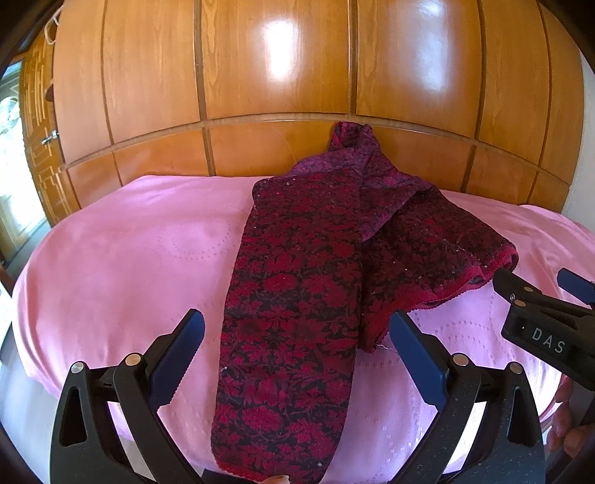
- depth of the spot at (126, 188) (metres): 0.541
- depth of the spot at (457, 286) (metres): 0.180
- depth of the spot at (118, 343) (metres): 0.173
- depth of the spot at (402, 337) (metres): 0.093
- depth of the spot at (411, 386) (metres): 0.153
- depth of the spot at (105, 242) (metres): 0.312
